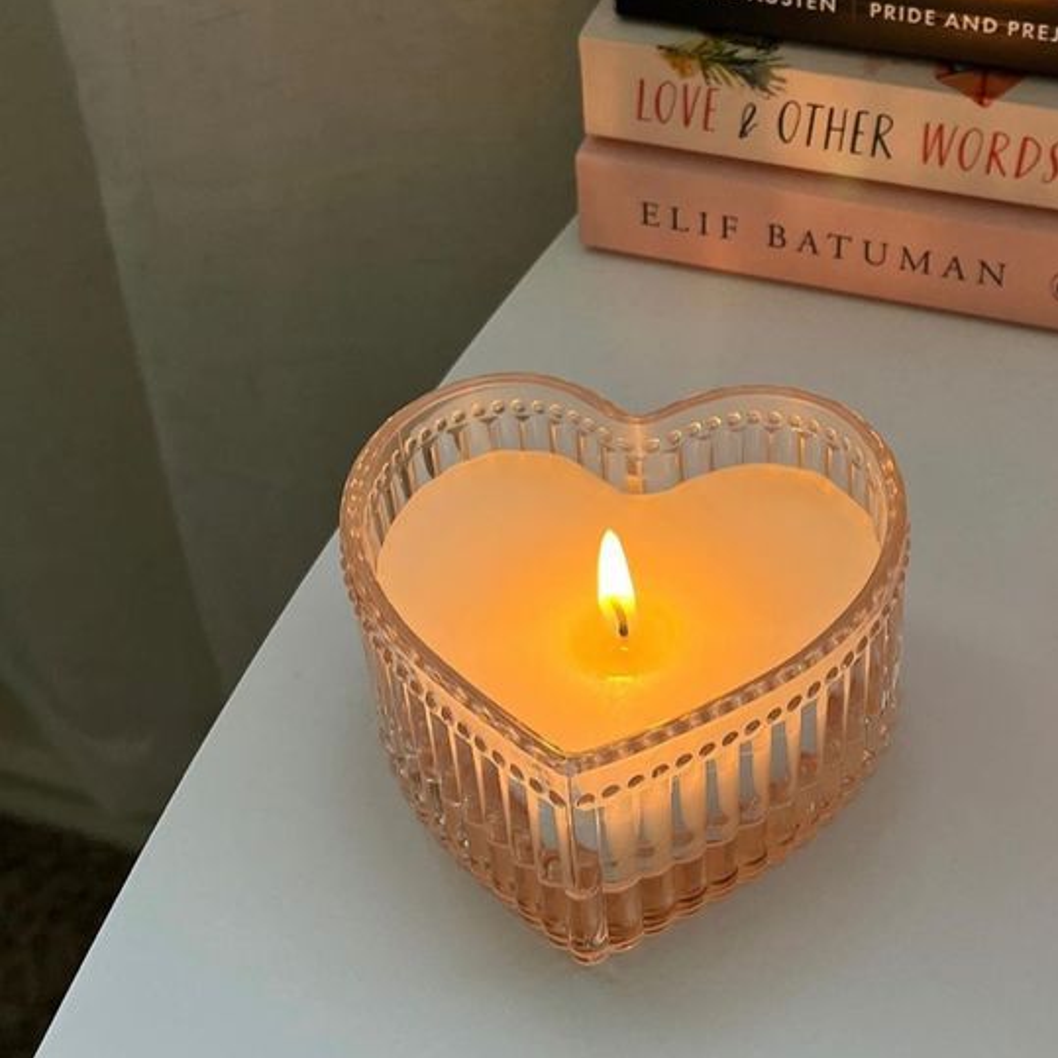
<question>For a two-finger grasp, how wide is the heart shaped candle? A rough figure will do.</question>
<answer>4 inches.</answer>
<question>The glass candle holder width? A rough figure will do.</question>
<answer>4 inches.</answer>
